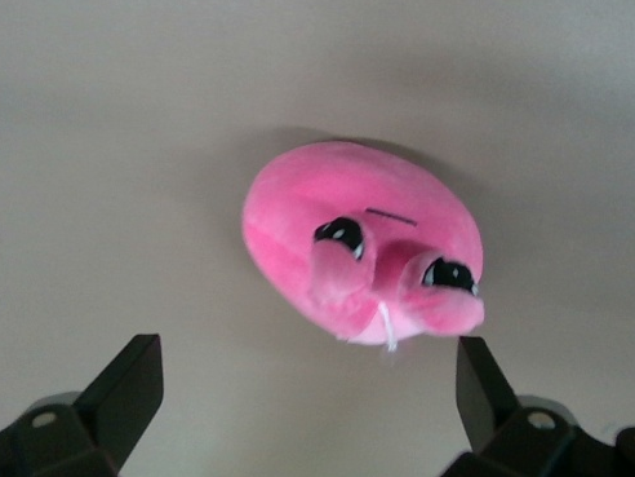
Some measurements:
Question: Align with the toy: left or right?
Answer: right

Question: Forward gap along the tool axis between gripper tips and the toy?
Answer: about 0.14 m

